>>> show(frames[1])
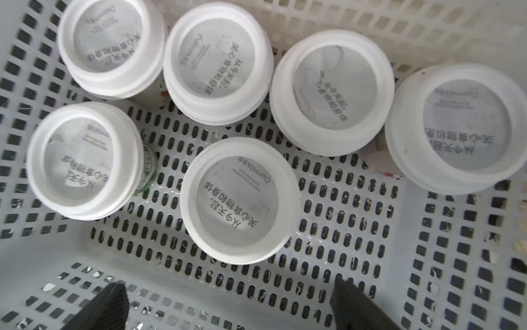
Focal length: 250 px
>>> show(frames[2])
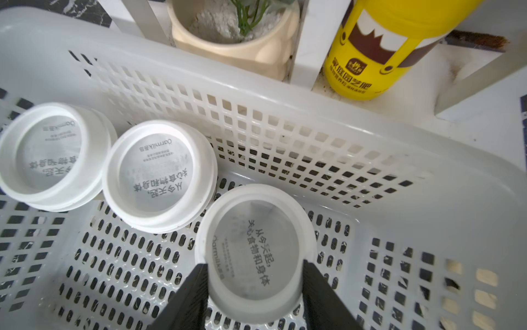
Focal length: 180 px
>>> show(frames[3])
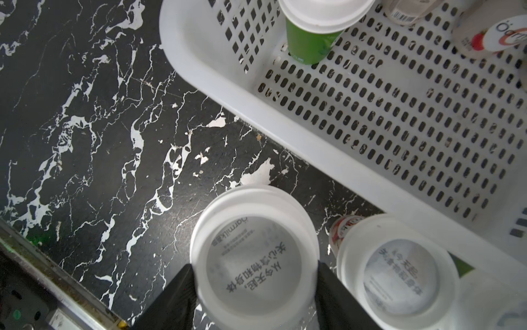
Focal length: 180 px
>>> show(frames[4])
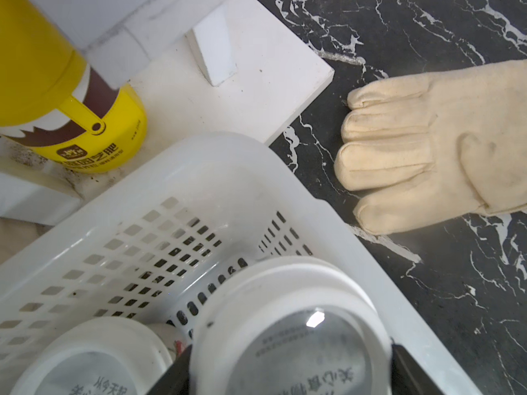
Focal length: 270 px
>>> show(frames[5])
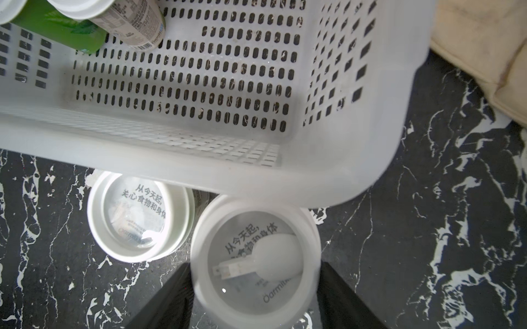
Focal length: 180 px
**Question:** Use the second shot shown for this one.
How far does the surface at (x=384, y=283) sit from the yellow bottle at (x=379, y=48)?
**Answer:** 0.167 m

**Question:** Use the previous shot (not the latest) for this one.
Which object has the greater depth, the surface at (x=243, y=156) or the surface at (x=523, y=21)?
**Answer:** the surface at (x=523, y=21)

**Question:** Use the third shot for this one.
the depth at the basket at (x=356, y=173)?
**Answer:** 0.096 m

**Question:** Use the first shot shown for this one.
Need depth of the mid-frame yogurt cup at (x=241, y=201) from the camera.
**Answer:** 0.151 m

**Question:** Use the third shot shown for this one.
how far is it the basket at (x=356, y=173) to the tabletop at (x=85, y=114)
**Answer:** 0.299 m

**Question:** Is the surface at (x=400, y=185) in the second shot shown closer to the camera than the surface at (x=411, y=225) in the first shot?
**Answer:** yes

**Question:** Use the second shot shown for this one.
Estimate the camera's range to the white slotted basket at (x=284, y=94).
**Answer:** 0.104 m

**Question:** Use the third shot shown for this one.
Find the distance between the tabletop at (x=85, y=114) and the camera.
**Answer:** 0.227 m

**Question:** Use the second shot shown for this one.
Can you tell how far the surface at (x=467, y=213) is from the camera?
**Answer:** 0.107 m

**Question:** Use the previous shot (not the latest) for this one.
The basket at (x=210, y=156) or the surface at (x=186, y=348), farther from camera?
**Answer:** the basket at (x=210, y=156)

